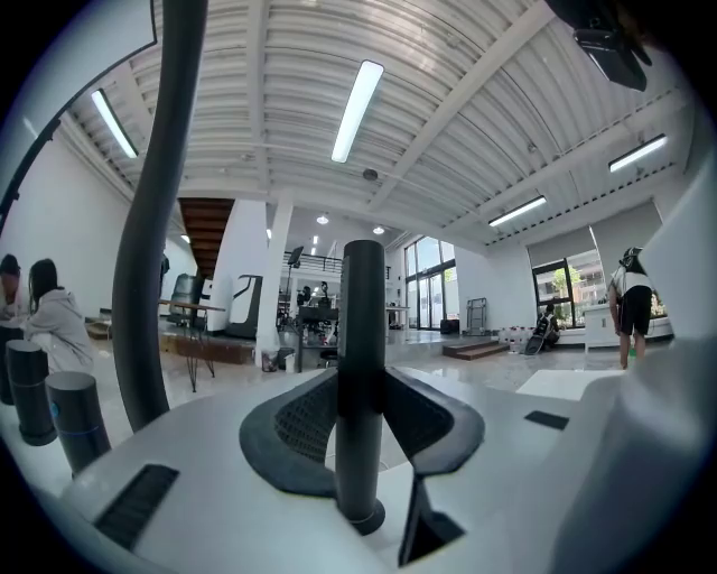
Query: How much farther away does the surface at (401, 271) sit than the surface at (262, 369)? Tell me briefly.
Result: The surface at (401, 271) is farther from the camera than the surface at (262, 369) by 496 cm.
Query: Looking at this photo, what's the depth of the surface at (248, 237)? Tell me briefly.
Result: Looking through the camera, the surface at (248, 237) is about 296 cm away.
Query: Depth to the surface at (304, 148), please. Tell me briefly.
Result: Along the camera's viewing axis, the surface at (304, 148) is 188 cm out.
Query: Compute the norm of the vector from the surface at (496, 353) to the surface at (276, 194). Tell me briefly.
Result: The 3D distance between the surface at (496, 353) and the surface at (276, 194) comes to 534 cm.
